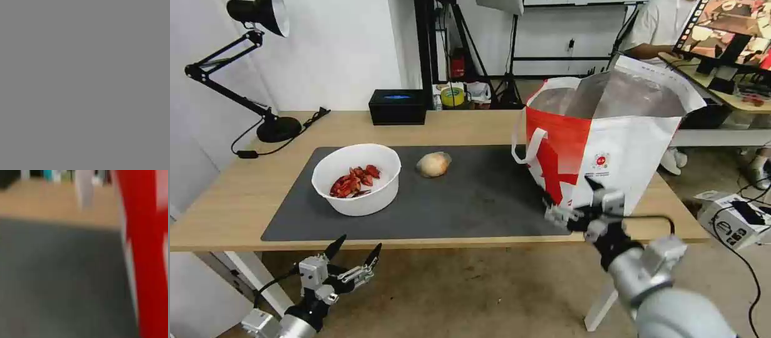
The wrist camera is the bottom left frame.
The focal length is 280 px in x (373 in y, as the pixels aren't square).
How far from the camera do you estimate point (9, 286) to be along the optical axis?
42.1 cm

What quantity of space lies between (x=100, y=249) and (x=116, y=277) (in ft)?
0.262

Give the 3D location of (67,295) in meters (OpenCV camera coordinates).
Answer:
(-0.024, 0.044, 0.403)

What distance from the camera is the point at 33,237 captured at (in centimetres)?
54.8

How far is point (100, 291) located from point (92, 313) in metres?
0.043

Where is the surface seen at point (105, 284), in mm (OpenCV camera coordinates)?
(32, 34, 427)

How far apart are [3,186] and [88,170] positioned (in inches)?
21.17

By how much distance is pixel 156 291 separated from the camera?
0.240 metres

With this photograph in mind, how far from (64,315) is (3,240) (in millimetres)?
225

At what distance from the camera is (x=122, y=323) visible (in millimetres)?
359

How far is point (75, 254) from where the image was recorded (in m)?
0.496

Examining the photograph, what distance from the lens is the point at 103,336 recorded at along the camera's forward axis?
13.46 inches

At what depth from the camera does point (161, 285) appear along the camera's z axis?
232 millimetres

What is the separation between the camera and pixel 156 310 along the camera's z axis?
0.243 metres

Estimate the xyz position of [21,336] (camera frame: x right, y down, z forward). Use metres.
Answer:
(-0.077, 0.076, 0.341)

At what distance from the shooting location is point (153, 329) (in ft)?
0.825
